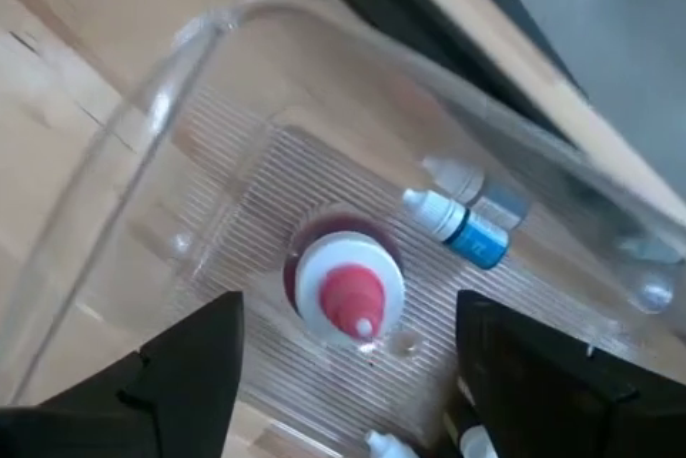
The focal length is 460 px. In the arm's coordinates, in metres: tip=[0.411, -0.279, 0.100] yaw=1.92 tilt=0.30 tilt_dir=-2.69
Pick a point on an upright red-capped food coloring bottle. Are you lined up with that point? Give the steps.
Upright red-capped food coloring bottle: at (345, 286)
Spot straight below the gripper: (352, 308)
Gap right in the image ≈ -0.002 m
Gap up in the image ≈ 0.006 m
Image right, in the arm's axes = (cos(yaw), sin(yaw)) = (cos(1.92), sin(1.92)) = (-0.342, 0.940)
Image up, in the arm's axes = (-sin(yaw), cos(yaw)) = (-0.940, -0.342)
Move = gap right × image right + gap up × image up = -0.002 × (-0.342, 0.940) + 0.006 × (-0.940, -0.342) = (-0.005, -0.004) m
Target = tip + move = (0.411, -0.279) + (-0.005, -0.004) = (0.406, -0.283) m
Length of the move = √((-0.005)² + (-0.004)²) = 0.006 m
Lined up (within 0.02 m)? 0.006 < 0.02, so yes
